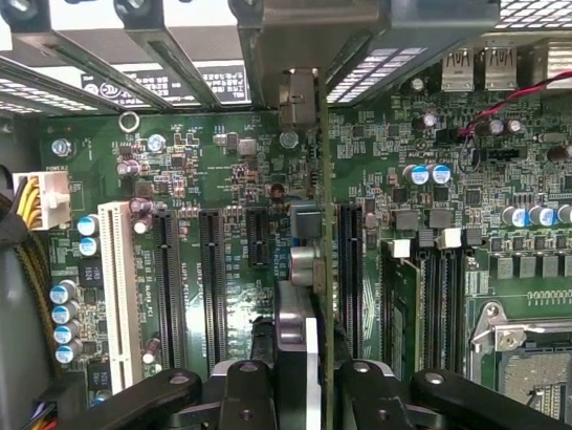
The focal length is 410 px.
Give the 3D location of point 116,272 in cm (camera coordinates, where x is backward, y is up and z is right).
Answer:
(-17.3, -2.4, -7.2)

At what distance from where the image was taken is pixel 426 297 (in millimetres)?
192

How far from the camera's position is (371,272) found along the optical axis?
19.1 centimetres

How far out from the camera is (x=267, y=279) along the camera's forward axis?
18.9 cm

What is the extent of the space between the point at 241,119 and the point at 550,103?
0.137 metres

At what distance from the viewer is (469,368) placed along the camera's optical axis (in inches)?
7.80

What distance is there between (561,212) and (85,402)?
23.3cm

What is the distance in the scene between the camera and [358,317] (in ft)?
0.611

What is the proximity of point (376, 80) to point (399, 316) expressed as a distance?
0.332ft

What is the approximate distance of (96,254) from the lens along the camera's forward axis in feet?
0.592

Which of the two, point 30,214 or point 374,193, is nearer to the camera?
point 30,214

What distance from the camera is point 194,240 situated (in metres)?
0.185

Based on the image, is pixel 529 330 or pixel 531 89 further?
pixel 529 330

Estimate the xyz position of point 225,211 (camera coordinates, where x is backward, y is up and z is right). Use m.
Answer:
(-0.184, 0.002, -0.027)

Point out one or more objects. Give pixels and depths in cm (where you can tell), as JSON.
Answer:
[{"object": "gpu", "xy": [325, 252]}, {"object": "CPU socket", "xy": [545, 363], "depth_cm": 19.8}, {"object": "green motherboard", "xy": [201, 158], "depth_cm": 18.1}]

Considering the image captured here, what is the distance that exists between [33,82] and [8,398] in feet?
0.423

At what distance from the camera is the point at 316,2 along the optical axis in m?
0.074
